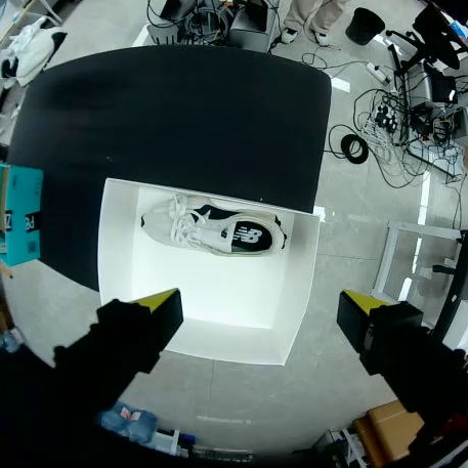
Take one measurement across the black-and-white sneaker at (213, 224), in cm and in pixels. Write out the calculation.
Physical size: about 8.4 cm
Edge pixels: (209, 251), (217, 206)
Size in pixels = sqrt((217 - 209)^2 + (251 - 206)^2) = 46 px
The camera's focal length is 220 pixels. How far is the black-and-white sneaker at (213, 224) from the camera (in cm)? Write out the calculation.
Depth = focal length * physical size / size in pixels = 220 * 8.4 / 46 = 40.2 cm
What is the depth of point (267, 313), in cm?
48.9
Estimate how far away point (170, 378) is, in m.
1.288
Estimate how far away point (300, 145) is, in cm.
46.9
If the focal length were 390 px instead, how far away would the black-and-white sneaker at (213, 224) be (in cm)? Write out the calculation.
Depth = focal length * physical size / size in pixels = 390 * 8.4 / 46 = 71.2 cm
